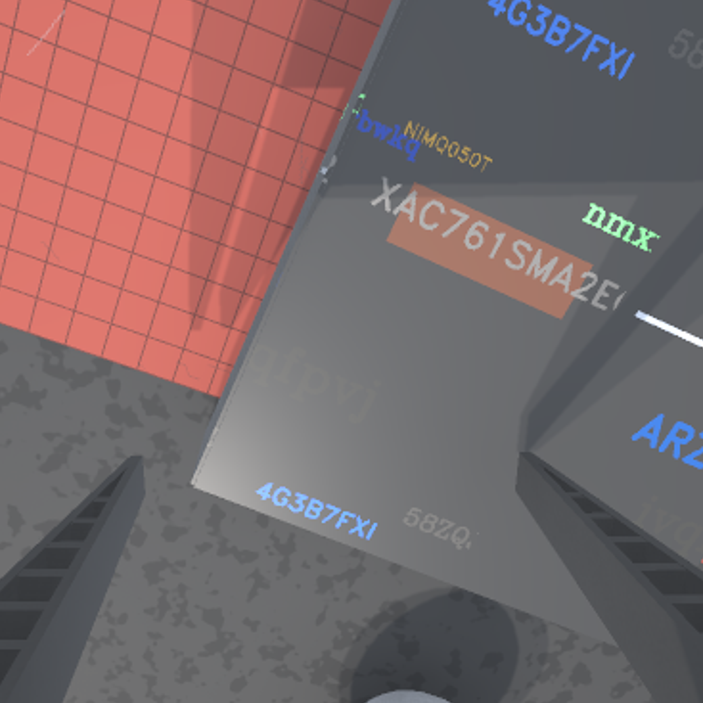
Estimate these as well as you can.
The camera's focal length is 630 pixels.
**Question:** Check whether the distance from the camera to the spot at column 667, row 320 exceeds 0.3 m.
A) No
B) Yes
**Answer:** A) No

